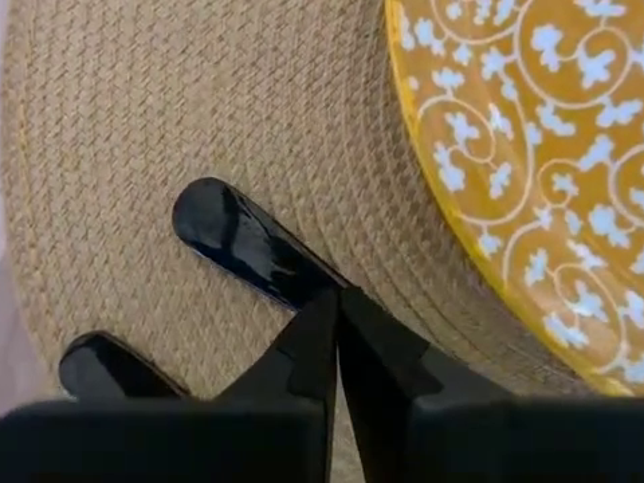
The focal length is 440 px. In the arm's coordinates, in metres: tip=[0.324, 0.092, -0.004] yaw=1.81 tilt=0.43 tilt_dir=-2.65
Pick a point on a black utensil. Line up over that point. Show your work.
Black utensil: pixel (244, 244)
Where the gripper would land: (334, 315)
Gap right in the picture ~ -0.022 m
Gap up in the picture ~ 0.018 m
Picture right, in the arm's axes = (cos(yaw), sin(yaw)) = (cos(1.81), sin(1.81)) = (-0.237, 0.972)
Picture up, in the arm's axes = (-sin(yaw), cos(yaw)) = (-0.972, -0.237)
Move = gap right * picture right + gap up * picture up = -0.022 * (-0.237, 0.972) + 0.018 * (-0.972, -0.237) = (-0.012, -0.026) m
Goal = tip + move = (0.324, 0.092) + (-0.012, -0.026) = (0.312, 0.066) m
Distance to move = sqrt((-0.012)**2 + (-0.026)**2) = 0.029 m
Lined up before moving (within 0.02 m)? 0.029 >= 0.02, so no
